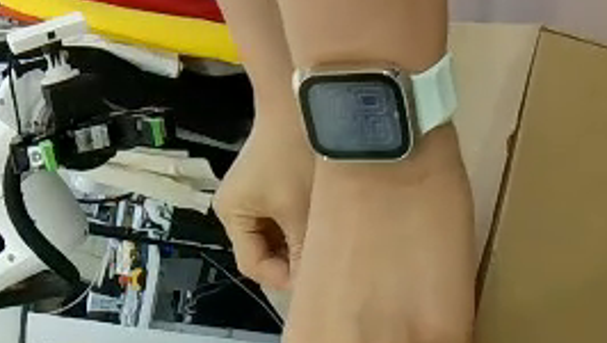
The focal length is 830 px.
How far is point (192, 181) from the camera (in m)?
1.983
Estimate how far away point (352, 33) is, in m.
0.294
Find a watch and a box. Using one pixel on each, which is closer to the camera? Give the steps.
Watch: at (359, 113), depth ≈ 30.2 cm
Box: at (567, 120), depth ≈ 33.3 cm
Comparison: 30.2 < 33.3
Closer: watch
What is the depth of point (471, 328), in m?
0.332
